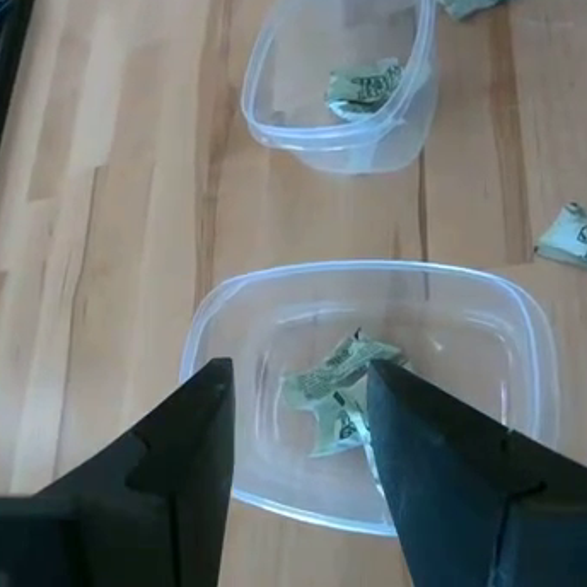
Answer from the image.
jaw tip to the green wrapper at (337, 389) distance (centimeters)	13.2
